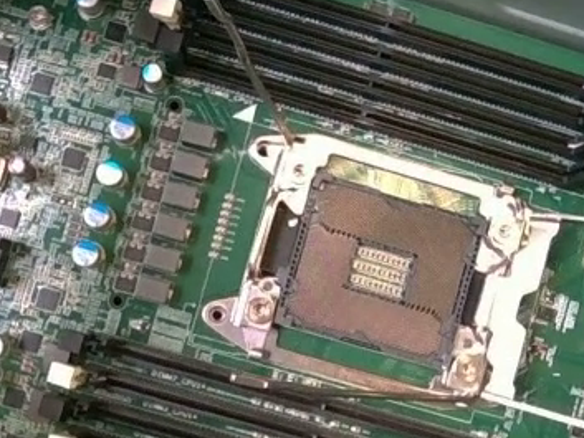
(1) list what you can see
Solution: Circuit board, CPU socket, metal frame, levers, memory slots, capacitors, screws
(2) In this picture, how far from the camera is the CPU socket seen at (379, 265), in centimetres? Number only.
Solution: 21.7
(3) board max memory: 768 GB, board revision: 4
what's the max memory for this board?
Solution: 768 GB
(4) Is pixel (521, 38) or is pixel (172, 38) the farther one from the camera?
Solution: pixel (521, 38)
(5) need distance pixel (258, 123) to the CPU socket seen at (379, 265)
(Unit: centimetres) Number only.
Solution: 6.2
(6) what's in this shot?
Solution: A close-up of a green circuit board with a metal-framed CPU socket, long dark memory slots above and below it, and small components on the left.
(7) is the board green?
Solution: Yes, it's green.
